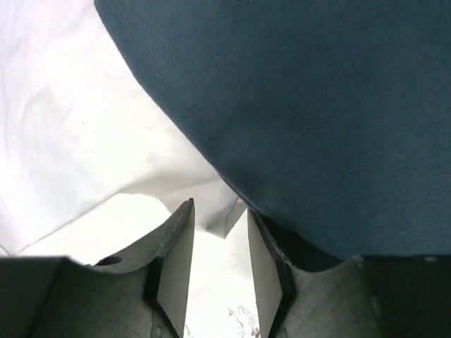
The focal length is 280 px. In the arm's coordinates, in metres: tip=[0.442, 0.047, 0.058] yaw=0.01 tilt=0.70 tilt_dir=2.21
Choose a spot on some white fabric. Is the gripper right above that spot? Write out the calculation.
White fabric: pixel (97, 167)
Where the gripper would land: (249, 182)
Gap right in the image ≈ -0.145 m
Gap up in the image ≈ -0.008 m, ignoring height (the point only appears above the landing spot because of the viewpoint)
Image right, in the arm's axes = (cos(yaw), sin(yaw)) = (cos(0.01), sin(0.01)) = (1.000, 0.010)
Image up, in the arm's axes = (-sin(yaw), cos(yaw)) = (-0.010, 1.000)
Move = gap right × image right + gap up × image up = -0.145 × (1.000, 0.010) + (-0.008) × (-0.010, 1.000) = (-0.145, -0.009) m
Goal = tip + move = (0.442, 0.047) + (-0.145, -0.009) = (0.297, 0.038) m
Distance to move = √((-0.145)² + (-0.009)²) = 0.145 m
Lined up (within 0.02 m)? 0.145 ≥ 0.02, so no
